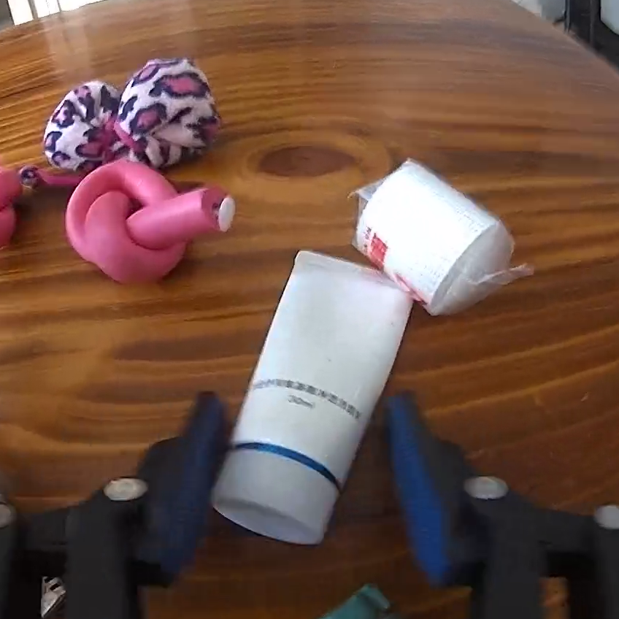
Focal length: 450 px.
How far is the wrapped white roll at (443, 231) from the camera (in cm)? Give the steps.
True size ≈ 3.8 cm
Edge pixels: (397, 284), (472, 200)
Size in pixels = sqrt((472 - 397)^2 + (284 - 200)^2) = 113 px
Depth = focal length * true size / size in pixels = 450 * 3.8 / 113 = 15.1 cm
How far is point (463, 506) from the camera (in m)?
0.07
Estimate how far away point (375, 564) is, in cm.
10.4
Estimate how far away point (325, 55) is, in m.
0.29
